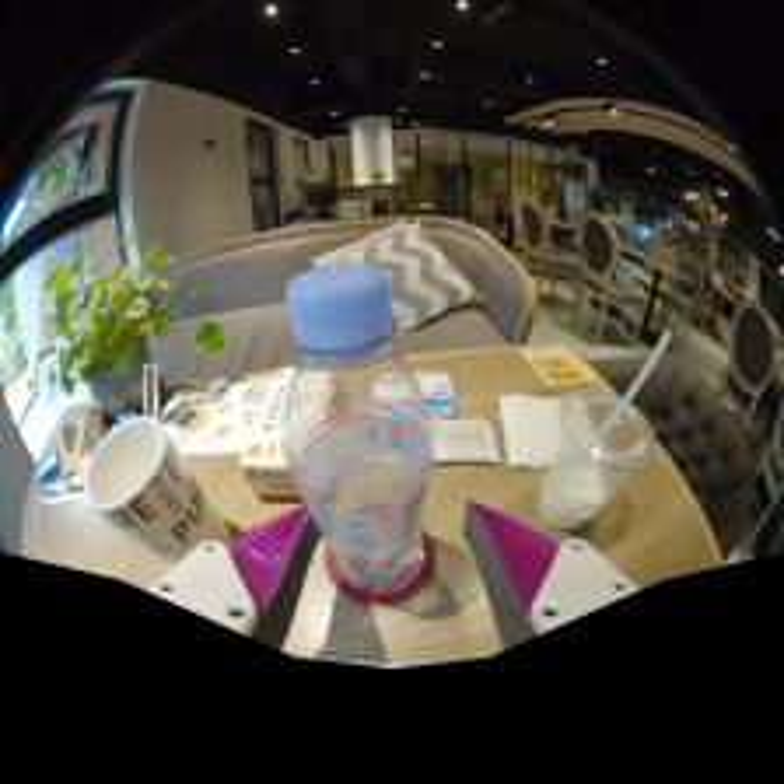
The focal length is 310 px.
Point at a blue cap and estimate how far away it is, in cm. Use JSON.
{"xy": [341, 309], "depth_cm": 8.0}
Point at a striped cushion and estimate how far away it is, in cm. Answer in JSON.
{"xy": [421, 267], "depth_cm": 102.9}
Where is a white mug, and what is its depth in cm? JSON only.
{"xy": [148, 484], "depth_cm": 13.0}
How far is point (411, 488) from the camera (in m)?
0.108
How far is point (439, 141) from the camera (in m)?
4.322
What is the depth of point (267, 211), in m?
3.308
